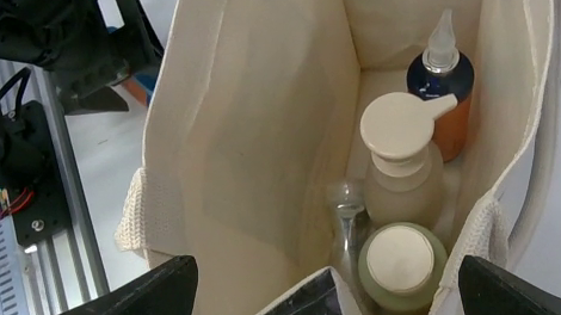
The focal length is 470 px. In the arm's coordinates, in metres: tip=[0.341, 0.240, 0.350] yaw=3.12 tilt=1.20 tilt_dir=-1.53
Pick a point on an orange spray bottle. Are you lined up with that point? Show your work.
Orange spray bottle: at (441, 82)
Going straight down, the gripper lands at: (341, 284)
Gap right in the image ≈ 0.060 m
Gap up in the image ≈ 0.186 m
Image right, in the arm's axes = (cos(yaw), sin(yaw)) = (cos(3.12), sin(3.12)) = (-1.000, 0.022)
Image up, in the arm's axes = (-sin(yaw), cos(yaw)) = (-0.022, -1.000)
Move = gap right · image right + gap up · image up = 0.060 · (-1.000, 0.022) + 0.186 · (-0.022, -1.000) = (-0.064, -0.185) m
New position = tip + move = (0.341, 0.240) + (-0.064, -0.185) = (0.277, 0.055) m
Length of the move = √((-0.064)² + (-0.185)²) = 0.196 m
Lined up (within 0.02 m)? 0.196 ≥ 0.02, so no
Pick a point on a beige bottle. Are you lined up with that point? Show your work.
Beige bottle: at (399, 160)
Going straight down, the gripper lands at: (341, 284)
Gap right in the image ≈ 0.023 m
Gap up in the image ≈ 0.098 m
Image right, in the arm's axes = (cos(yaw), sin(yaw)) = (cos(3.12), sin(3.12)) = (-1.000, 0.022)
Image up, in the arm's axes = (-sin(yaw), cos(yaw)) = (-0.022, -1.000)
Move = gap right · image right + gap up · image up = 0.023 · (-1.000, 0.022) + 0.098 · (-0.022, -1.000) = (-0.025, -0.097) m
New position = tip + move = (0.341, 0.240) + (-0.025, -0.097) = (0.316, 0.143) m
Length of the move = √((-0.025)² + (-0.097)²) = 0.100 m
Lined up (within 0.02 m)? 0.100 ≥ 0.02, so no
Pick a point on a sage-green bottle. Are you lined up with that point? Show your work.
Sage-green bottle: at (401, 264)
Going straight down, the gripper lands at: (341, 284)
Gap right in the image ≈ 0.020 m
Gap up in the image ≈ 0.038 m
Image right, in the arm's axes = (cos(yaw), sin(yaw)) = (cos(3.12), sin(3.12)) = (-1.000, 0.022)
Image up, in the arm's axes = (-sin(yaw), cos(yaw)) = (-0.022, -1.000)
Move = gap right · image right + gap up · image up = 0.020 · (-1.000, 0.022) + 0.038 · (-0.022, -1.000) = (-0.021, -0.038) m
New position = tip + move = (0.341, 0.240) + (-0.021, -0.038) = (0.320, 0.202) m
Length of the move = √((-0.021)² + (-0.038)²) = 0.043 m
Lined up (within 0.02 m)? 0.043 ≥ 0.02, so no
